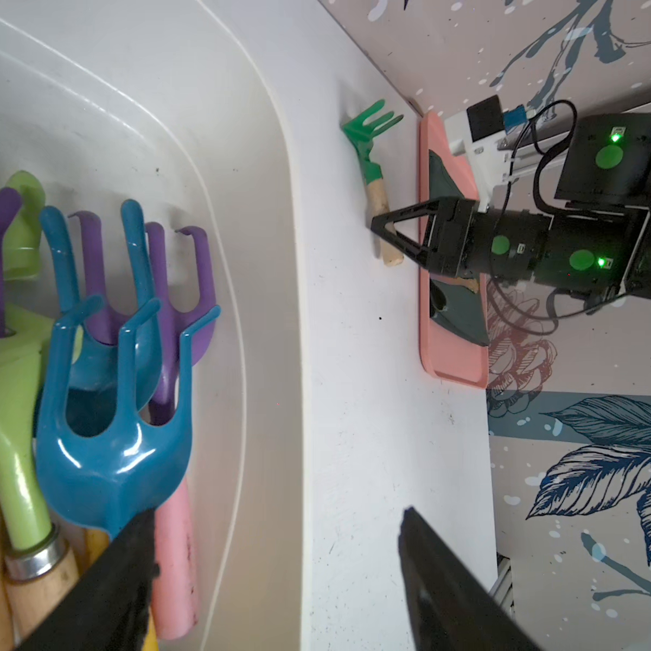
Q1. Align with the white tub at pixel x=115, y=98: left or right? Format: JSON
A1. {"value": "left"}

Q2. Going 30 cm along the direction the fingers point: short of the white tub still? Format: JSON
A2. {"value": false}

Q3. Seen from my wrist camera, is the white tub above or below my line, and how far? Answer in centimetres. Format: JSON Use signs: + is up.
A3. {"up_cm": 10}

